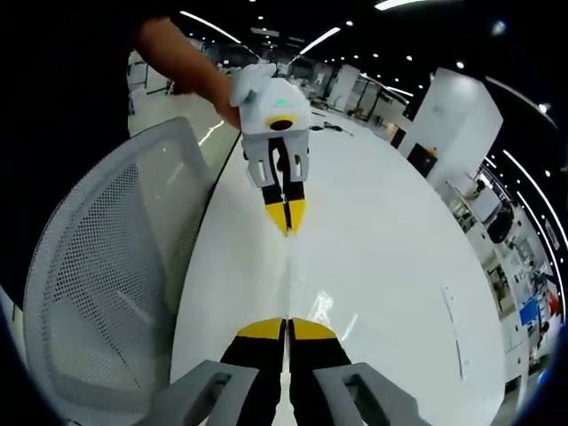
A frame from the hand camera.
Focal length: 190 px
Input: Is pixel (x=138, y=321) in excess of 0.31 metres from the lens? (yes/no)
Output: No.
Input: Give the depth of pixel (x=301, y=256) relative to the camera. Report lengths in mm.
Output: 307 millimetres.
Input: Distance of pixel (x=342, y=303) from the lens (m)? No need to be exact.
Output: 0.27 metres.
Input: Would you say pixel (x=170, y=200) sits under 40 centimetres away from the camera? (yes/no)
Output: Yes.
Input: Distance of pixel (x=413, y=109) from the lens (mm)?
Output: 2150 millimetres.
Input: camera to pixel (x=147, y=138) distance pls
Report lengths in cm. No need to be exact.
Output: 20 centimetres.
